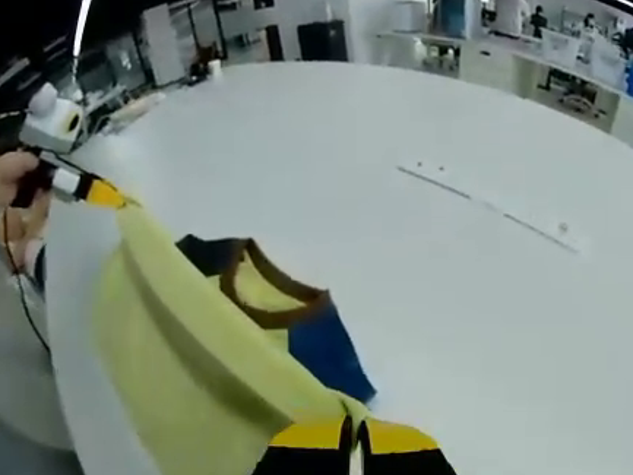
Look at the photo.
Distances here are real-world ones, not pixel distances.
Measure how far the spot at (443, 54) and the spot at (342, 54) are from each other. No need to be exact. Don't use digits.
one hundred ninety-nine centimetres
Is it the case that the spot at (269, 282) is closer to the camera than the spot at (342, 54)? True or false?
true
Quick one: depth of the spot at (512, 445)? No need to be exact. Don't use digits.
sixteen centimetres
Tell me the distance between the camera and the spot at (271, 265). No need to be exact. Don't use digits.
thirty-three centimetres
